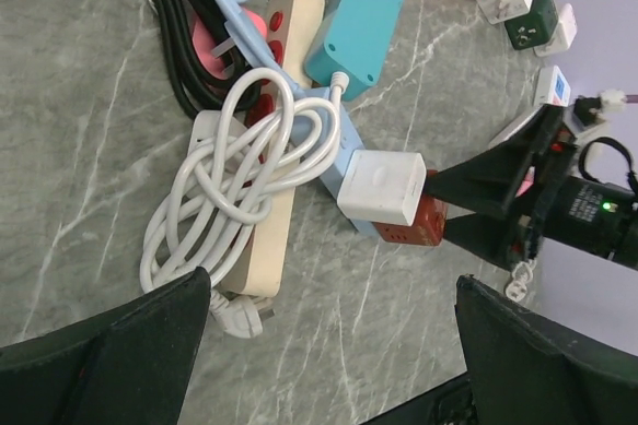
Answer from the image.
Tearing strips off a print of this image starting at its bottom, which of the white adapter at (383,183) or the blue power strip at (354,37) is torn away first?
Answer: the white adapter
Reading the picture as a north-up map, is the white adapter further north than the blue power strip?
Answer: no
